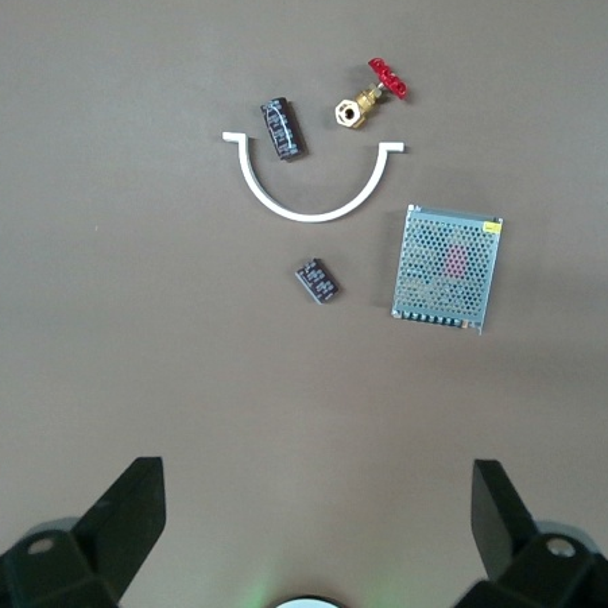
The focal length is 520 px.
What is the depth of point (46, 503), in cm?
69.8
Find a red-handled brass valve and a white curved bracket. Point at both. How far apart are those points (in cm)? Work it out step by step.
Red-handled brass valve: at (351, 115), depth ≈ 56.6 cm
White curved bracket: at (233, 136), depth ≈ 56.9 cm
Offset in the image plane ≈ 13.0 cm
Depth offset = 56.9 − 56.6 = 0.3 cm
Total distance = √(offset in the image plane² + depth offset²) = √(13.0² + 0.3²) = 13.0 cm
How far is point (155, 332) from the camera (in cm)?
64.1
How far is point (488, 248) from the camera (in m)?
0.554
